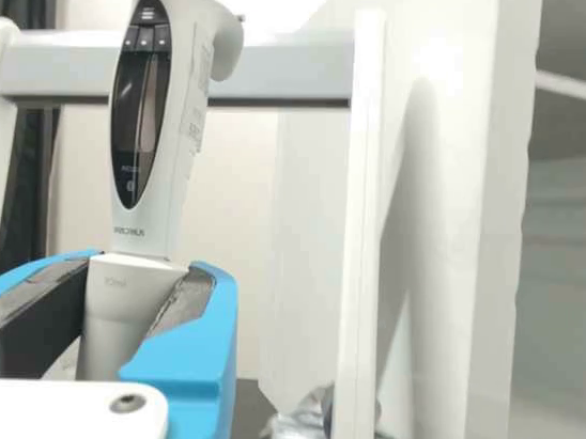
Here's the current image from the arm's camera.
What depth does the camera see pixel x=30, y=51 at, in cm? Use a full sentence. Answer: From the viewpoint of this photo, pixel x=30, y=51 is 33.6 cm away.
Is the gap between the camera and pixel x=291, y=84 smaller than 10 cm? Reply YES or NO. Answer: NO
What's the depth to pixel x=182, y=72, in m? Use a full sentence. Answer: The z-distance from the camera to pixel x=182, y=72 is 0.123 m.
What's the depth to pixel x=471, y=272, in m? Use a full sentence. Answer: The camera sees pixel x=471, y=272 at a depth of 0.275 m.
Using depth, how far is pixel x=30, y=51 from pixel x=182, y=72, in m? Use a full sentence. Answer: From pixel x=30, y=51 to pixel x=182, y=72 it is 0.277 m.
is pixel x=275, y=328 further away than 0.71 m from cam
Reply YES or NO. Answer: NO
